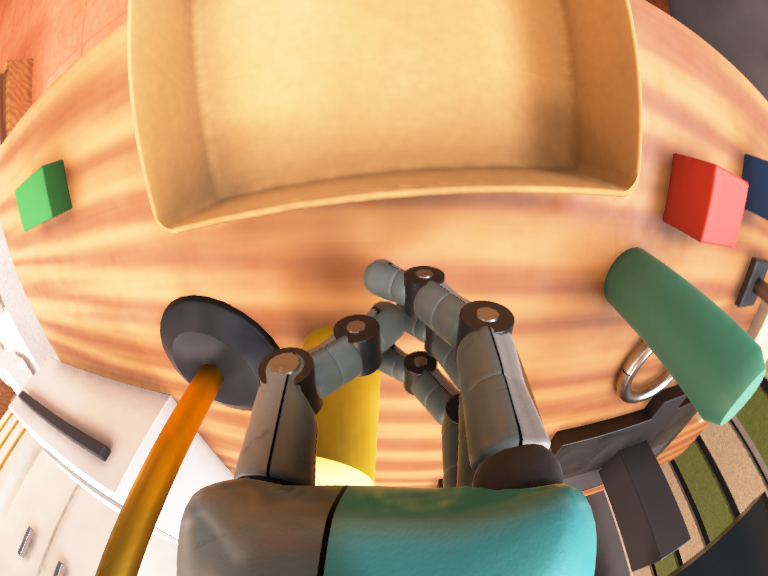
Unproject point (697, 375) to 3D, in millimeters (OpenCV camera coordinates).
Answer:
(148, 41, 78)

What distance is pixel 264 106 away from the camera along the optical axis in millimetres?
119

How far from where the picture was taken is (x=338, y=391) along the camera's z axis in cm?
13.9

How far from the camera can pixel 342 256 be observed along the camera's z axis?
16.2 cm

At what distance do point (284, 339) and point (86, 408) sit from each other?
303 millimetres

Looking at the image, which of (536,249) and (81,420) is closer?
(536,249)

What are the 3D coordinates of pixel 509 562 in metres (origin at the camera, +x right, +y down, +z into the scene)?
(0.014, 0.031, 0.021)

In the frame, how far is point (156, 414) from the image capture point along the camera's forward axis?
0.22m

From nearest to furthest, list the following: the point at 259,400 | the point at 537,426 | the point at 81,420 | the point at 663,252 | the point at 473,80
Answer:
1. the point at 537,426
2. the point at 259,400
3. the point at 473,80
4. the point at 663,252
5. the point at 81,420

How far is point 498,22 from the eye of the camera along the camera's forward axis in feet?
0.31

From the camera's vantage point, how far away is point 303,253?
0.16 meters

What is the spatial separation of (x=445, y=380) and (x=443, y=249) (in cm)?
7.6

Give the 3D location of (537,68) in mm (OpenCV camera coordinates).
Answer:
(76, -109, 104)

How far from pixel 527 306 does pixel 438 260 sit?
6.9 cm

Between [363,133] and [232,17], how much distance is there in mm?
102

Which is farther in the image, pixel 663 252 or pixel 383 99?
pixel 663 252

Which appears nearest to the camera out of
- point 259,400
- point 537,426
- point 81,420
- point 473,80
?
point 537,426

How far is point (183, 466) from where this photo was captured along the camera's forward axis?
234 millimetres

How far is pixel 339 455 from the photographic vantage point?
0.359ft

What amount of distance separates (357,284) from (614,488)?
420 mm

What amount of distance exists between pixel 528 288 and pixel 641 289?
74 mm

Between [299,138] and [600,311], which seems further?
[600,311]

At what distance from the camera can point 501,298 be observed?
6.77 inches
